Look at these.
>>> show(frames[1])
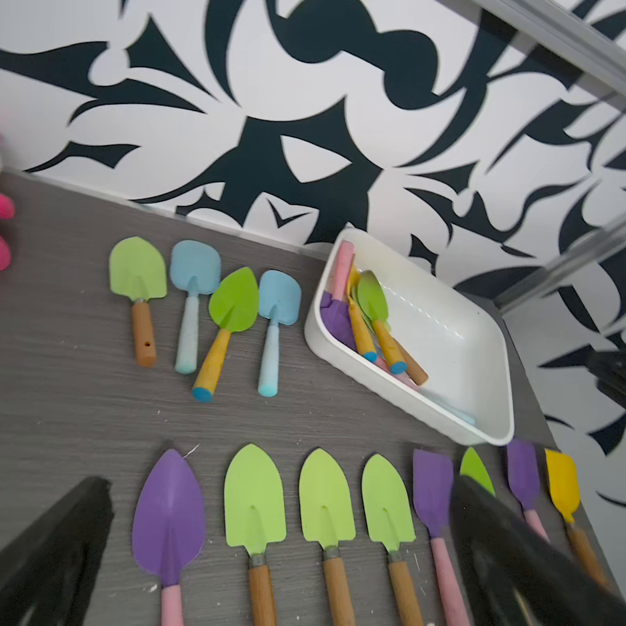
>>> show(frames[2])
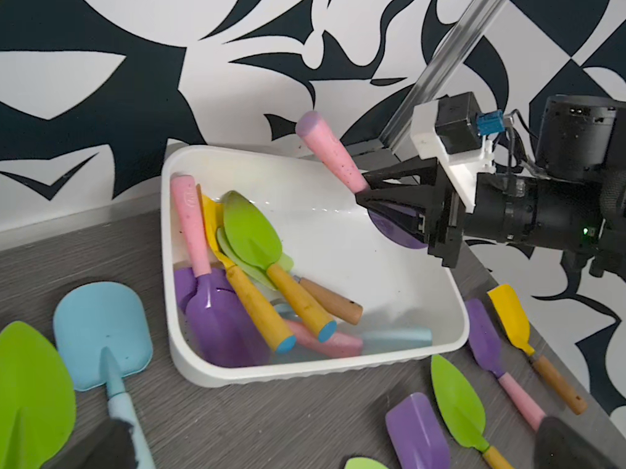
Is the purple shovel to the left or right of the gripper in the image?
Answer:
right
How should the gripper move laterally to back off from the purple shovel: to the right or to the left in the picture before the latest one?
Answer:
right
